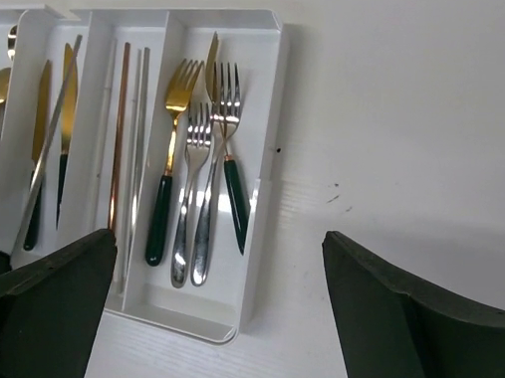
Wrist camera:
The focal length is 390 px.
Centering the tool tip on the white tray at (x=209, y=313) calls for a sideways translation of 1.5 centimetres left.
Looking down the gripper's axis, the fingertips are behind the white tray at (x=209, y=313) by 5.5 centimetres.
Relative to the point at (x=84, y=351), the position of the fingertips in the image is higher.
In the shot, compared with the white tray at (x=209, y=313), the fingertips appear higher.
